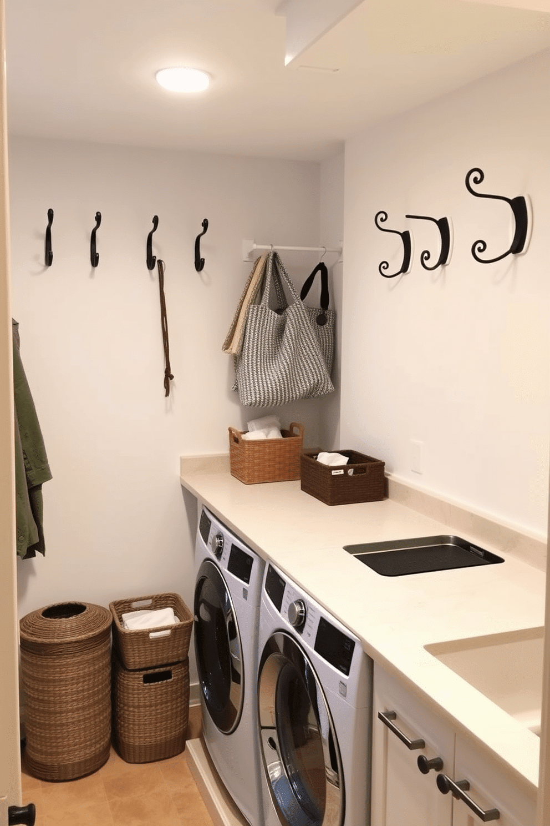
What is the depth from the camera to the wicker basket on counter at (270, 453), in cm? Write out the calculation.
Edge pixels: (229, 450), (302, 450)
Physical size parallel to the image plane ≈ 28.7 cm
Apparent size = 302 − 229 = 73 px
Focal length ≈ 750 px
Depth = focal length × physical size ÷ apparent size = 750 × 28.7 ÷ 73 = 294.9 cm
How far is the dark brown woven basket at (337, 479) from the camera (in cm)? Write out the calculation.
Edge pixels: (300, 478), (385, 478)
Physical size parallel to the image plane ≈ 29.3 cm
Apparent size = 385 − 300 = 85 px
Depth = focal length × physical size ÷ apparent size = 750 × 29.3 ÷ 85 = 258.5 cm
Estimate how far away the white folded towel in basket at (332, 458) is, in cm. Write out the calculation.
Edge pixels: (316, 458), (348, 459)
Physical size parallel to the image plane ≈ 11.4 cm
Apparent size = √((348 − 316)² + (459 − 458)²) = 32 px
Depth = focal length × physical size ÷ apparent size = 750 × 11.4 ÷ 32 = 267.2 cm
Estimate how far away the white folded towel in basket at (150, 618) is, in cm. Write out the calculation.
Edge pixels: (123, 625), (178, 618)
Physical size parallel to the image plane ≈ 21.1 cm
Apparent size = √((178 − 123)² + (625 − 618)²) = 55 px
Depth = focal length × physical size ÷ apparent size = 750 × 21.1 ÷ 55 = 287.7 cm
